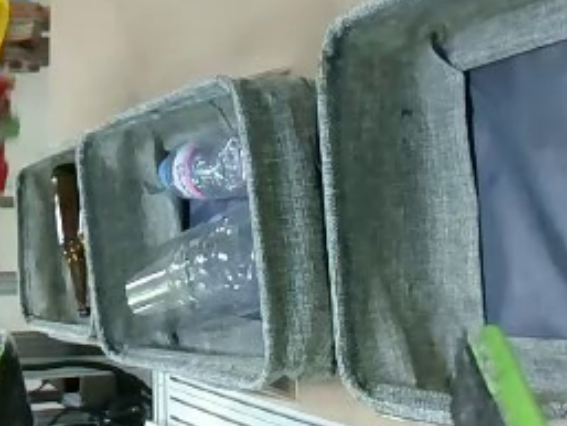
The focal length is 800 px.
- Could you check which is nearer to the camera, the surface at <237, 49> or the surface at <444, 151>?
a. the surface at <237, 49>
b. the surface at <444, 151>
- b.
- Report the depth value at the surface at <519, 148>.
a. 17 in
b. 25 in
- a.
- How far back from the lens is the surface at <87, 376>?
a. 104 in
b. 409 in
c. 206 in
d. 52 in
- a.
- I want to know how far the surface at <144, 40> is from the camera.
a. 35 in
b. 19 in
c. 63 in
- a.
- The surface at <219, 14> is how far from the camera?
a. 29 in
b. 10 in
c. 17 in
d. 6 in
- a.
